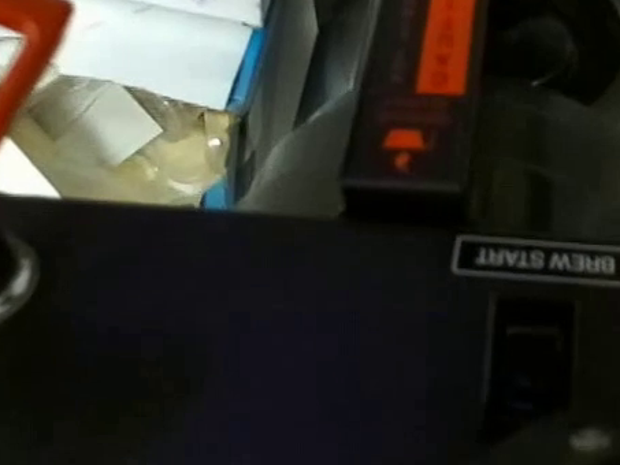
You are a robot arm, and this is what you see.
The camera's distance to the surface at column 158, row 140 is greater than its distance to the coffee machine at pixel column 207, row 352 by 52.1 cm.
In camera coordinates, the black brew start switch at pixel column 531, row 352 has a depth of 17.4 cm.
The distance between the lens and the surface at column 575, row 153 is 25.7 cm.
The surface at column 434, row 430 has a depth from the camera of 16.8 cm.
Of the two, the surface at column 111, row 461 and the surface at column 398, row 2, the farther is the surface at column 398, row 2.
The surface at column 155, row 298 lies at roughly 19.2 cm from the camera.
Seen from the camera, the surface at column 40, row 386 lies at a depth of 18.4 cm.
